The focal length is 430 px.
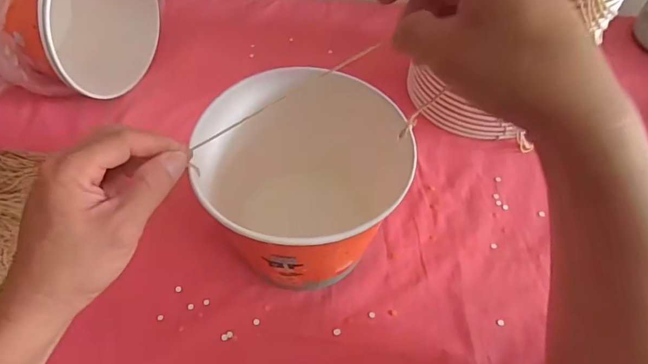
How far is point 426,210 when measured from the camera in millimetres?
448

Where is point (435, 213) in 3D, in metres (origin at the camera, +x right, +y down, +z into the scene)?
(0.111, 0.033, 0.447)

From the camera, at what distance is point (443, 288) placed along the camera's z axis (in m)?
0.41

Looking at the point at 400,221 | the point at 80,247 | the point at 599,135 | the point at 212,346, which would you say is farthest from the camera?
the point at 400,221

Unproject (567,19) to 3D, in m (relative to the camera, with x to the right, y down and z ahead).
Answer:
(0.116, -0.078, 0.222)

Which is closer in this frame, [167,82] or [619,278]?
[619,278]

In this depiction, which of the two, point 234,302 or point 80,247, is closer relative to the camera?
point 80,247

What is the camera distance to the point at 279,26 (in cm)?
60.9

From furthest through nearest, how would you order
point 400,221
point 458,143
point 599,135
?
1. point 458,143
2. point 400,221
3. point 599,135

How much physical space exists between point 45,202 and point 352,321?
0.26 meters

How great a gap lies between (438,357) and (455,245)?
0.364ft

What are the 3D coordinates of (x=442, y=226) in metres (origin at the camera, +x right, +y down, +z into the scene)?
(0.116, 0.045, 0.440)

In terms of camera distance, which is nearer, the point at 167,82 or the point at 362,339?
the point at 362,339

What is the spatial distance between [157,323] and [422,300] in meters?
0.24

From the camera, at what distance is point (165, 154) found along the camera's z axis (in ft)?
0.94

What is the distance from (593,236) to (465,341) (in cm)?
17.0

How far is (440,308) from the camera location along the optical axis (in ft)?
1.30

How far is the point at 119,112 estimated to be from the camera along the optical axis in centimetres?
50.3

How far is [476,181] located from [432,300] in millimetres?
145

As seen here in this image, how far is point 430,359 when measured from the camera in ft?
1.20

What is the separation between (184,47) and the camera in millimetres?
569

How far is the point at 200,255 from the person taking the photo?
0.40 m

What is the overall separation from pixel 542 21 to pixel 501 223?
262 millimetres
